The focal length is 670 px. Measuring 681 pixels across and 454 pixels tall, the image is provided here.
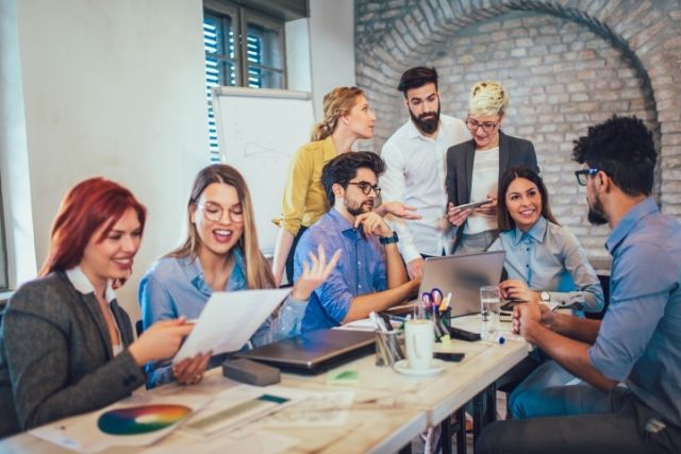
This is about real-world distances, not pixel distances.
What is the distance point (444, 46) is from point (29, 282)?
15.1 feet

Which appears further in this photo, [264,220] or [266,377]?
[264,220]

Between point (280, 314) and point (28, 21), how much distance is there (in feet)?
6.59

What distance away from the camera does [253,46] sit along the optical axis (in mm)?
4781

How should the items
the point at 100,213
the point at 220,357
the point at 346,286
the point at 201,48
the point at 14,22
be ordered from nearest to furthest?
the point at 100,213
the point at 220,357
the point at 346,286
the point at 14,22
the point at 201,48

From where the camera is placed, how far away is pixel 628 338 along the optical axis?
158 centimetres

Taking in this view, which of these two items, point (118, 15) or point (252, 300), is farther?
point (118, 15)

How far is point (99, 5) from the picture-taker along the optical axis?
3.35 meters

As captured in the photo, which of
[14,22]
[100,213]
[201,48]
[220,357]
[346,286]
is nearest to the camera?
[100,213]

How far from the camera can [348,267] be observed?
98.7 inches

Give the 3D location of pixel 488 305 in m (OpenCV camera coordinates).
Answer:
(0.45, 0.24, 2.01)

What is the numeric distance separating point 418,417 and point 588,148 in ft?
3.11

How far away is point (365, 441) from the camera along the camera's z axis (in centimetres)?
115

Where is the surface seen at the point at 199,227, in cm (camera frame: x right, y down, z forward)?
(-42, 0, 196)

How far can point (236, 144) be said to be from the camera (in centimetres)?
392

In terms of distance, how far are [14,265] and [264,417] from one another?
7.52 ft

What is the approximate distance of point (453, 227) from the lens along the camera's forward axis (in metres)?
3.21

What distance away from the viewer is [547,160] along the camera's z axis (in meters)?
5.10

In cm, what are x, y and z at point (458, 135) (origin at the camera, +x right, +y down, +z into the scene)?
(60, -47, 342)

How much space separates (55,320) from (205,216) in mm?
665

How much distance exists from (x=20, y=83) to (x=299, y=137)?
5.82ft

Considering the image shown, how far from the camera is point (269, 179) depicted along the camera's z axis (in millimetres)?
4098
